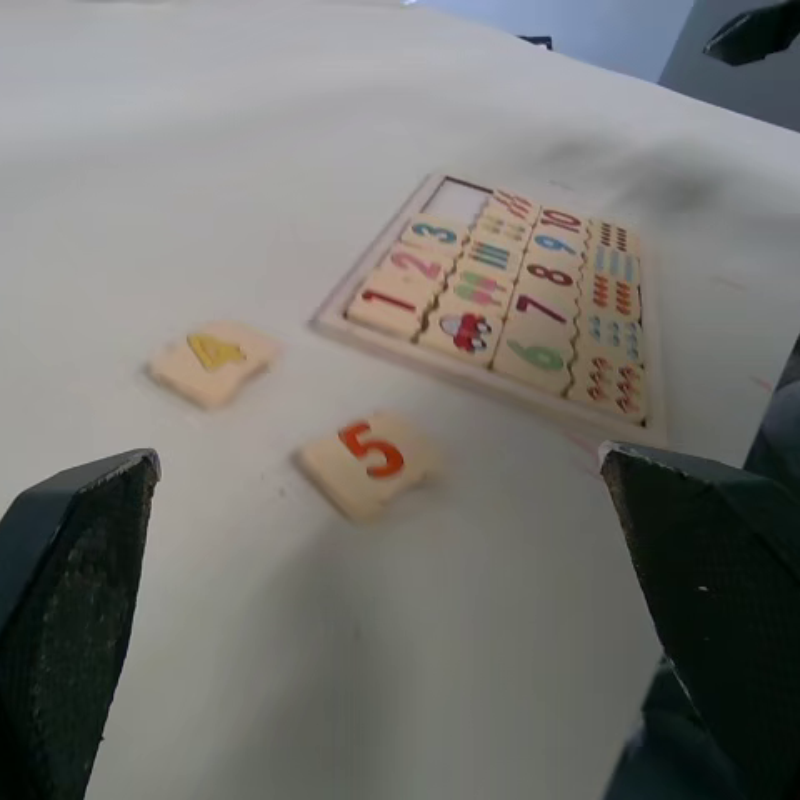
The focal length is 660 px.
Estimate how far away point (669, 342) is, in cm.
27.8
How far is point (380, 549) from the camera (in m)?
0.17
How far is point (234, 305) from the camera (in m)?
0.23
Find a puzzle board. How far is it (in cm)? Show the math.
Pixel: (517, 299)
Opposite edges: (374, 243), (658, 347)
Span in pixels = sqrt((658 - 374)^2 + (347 - 243)^2) = 302 px
Actual span: about 12.8 cm
Depth = focal length * actual span / span in pixels = 660 * 12.8 / 302 = 28.0 cm
